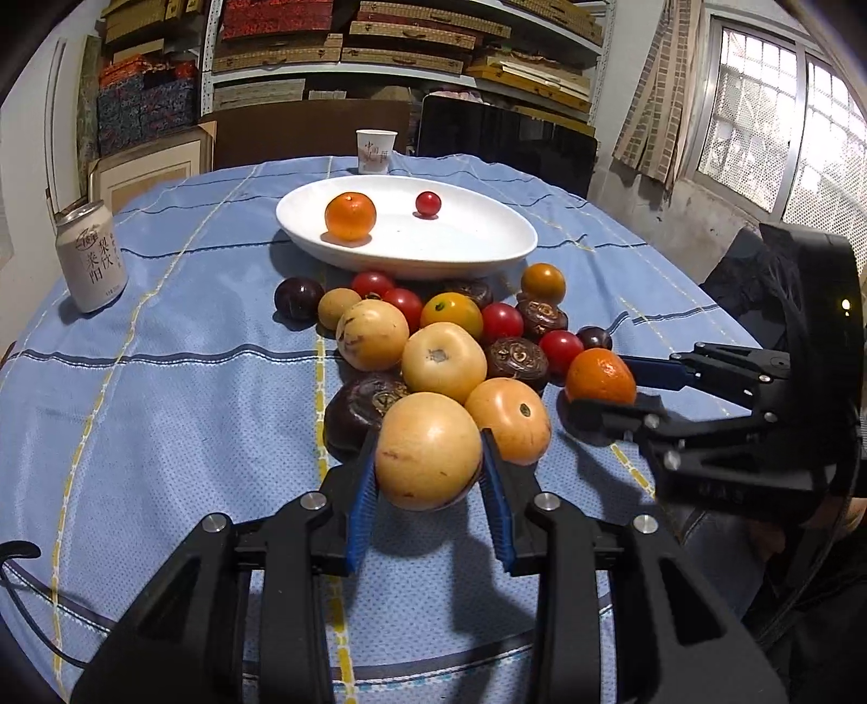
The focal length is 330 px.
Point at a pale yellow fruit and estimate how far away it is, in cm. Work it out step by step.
Position in the image: (428, 445)
Edge pixels: (377, 442), (480, 463)
Apparent span = √((480 - 377)² + (463 - 442)²) = 105 px
Actual span ≈ 3.2 cm
Distance = focal length · actual span / apparent span = 330 · 3.2 / 105 = 10.1 cm
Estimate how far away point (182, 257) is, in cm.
25.6
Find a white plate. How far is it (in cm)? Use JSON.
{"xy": [477, 235], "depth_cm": 34.4}
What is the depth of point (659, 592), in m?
0.040
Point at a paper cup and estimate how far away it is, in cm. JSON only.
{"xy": [374, 143], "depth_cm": 48.1}
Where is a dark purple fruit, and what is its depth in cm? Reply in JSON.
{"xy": [299, 294], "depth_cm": 19.7}
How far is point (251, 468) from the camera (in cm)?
12.8
